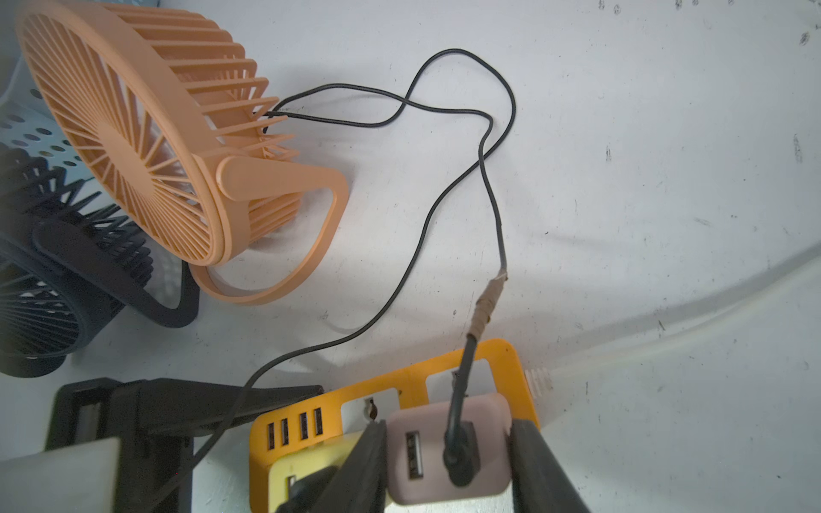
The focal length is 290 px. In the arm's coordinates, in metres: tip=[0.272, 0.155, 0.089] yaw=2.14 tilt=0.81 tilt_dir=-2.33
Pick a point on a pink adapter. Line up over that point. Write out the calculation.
Pink adapter: at (488, 444)
Spot straight below the gripper: (441, 432)
Gap right in the image ≈ 0.015 m
Gap up in the image ≈ 0.000 m
Image right, in the arm's axes = (cos(yaw), sin(yaw)) = (cos(2.14), sin(2.14)) = (-0.539, 0.842)
Image up, in the arm's axes = (-sin(yaw), cos(yaw)) = (-0.842, -0.539)
Move = gap right · image right + gap up · image up = 0.015 · (-0.539, 0.842) + 0.000 · (-0.842, -0.539) = (-0.008, 0.013) m
Goal = tip + move = (0.272, 0.155) + (-0.008, 0.013) = (0.264, 0.168) m
Length of the move = √((-0.008)² + 0.013²) = 0.015 m
Lined up before moving (within 0.02 m)? 0.015 < 0.02, so yes
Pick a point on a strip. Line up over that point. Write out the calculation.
Strip: at (413, 378)
Spot straight below the gripper: (441, 432)
Gap right in the image ≈ -0.026 m
Gap up in the image ≈ 0.014 m
Image right, in the arm's axes = (cos(yaw), sin(yaw)) = (cos(2.14), sin(2.14)) = (-0.539, 0.842)
Image up, in the arm's axes = (-sin(yaw), cos(yaw)) = (-0.842, -0.539)
Move = gap right · image right + gap up · image up = -0.026 · (-0.539, 0.842) + 0.014 · (-0.842, -0.539) = (0.002, -0.029) m
Goal = tip + move = (0.272, 0.155) + (0.002, -0.029) = (0.274, 0.126) m
Length of the move = √(0.002² + (-0.029)²) = 0.029 m
Lined up before moving (within 0.02 m)? 0.029 ≥ 0.02, so no
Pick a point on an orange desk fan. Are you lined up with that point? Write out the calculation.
Orange desk fan: at (133, 134)
Spot straight below the gripper: (441, 432)
Gap right in the image ≈ -0.147 m
Gap up in the image ≈ 0.119 m
Image right, in the arm's axes = (cos(yaw), sin(yaw)) = (cos(2.14), sin(2.14)) = (-0.539, 0.842)
Image up, in the arm's axes = (-sin(yaw), cos(yaw)) = (-0.842, -0.539)
Move = gap right · image right + gap up · image up = -0.147 · (-0.539, 0.842) + 0.119 · (-0.842, -0.539) = (-0.021, -0.188) m
Goal = tip + move = (0.272, 0.155) + (-0.021, -0.188) = (0.251, -0.033) m
Length of the move = √((-0.021)² + (-0.188)²) = 0.189 m
Lined up (within 0.02 m)? 0.189 ≥ 0.02, so no
